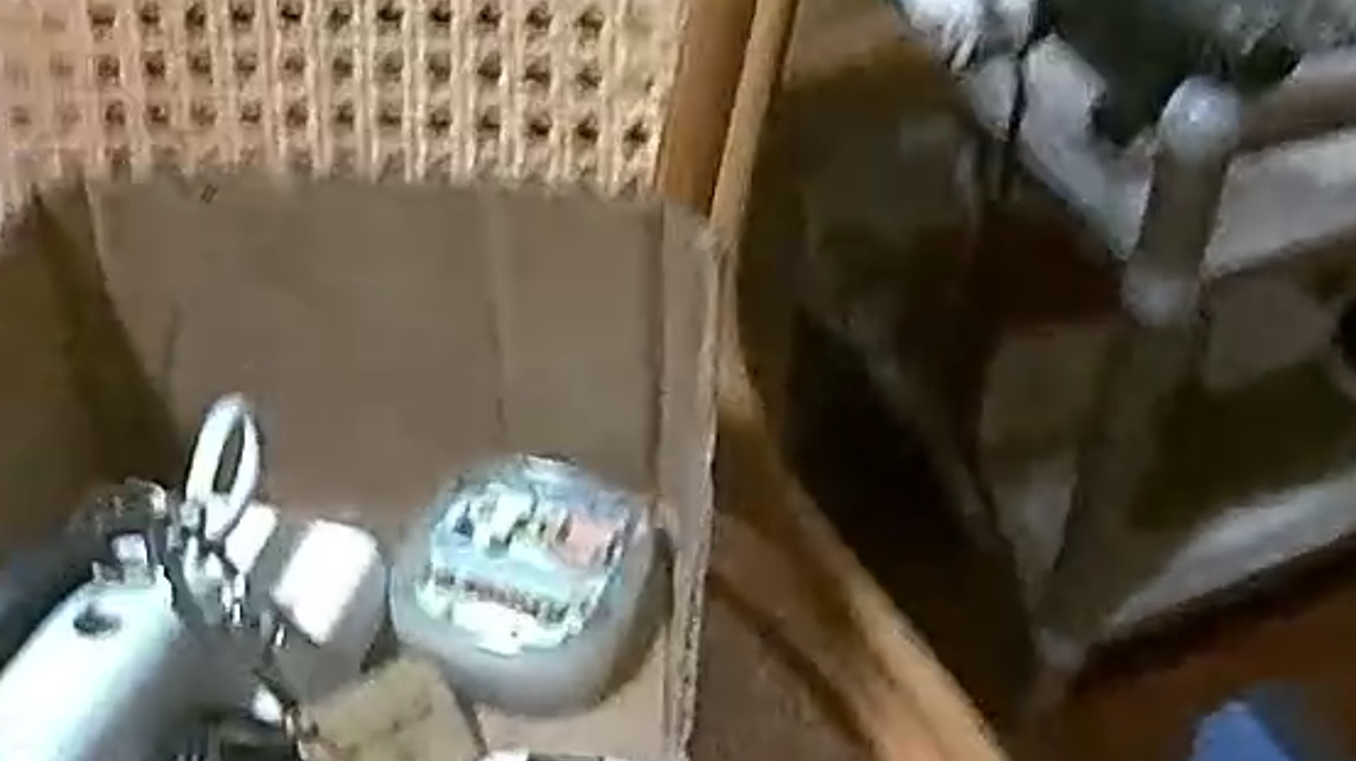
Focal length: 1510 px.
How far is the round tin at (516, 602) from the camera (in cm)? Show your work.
Physical span ≈ 6.0 cm
Endpoints: (455, 686), (606, 481)
Span in the image = √((606 - 455)² + (686 - 481)²) = 255 px
Depth = focal length × physical span / span in the image = 1510 × 6.0 / 255 = 35.5 cm
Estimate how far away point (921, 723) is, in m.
0.339
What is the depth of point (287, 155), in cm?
41.4
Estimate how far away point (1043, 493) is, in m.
0.864
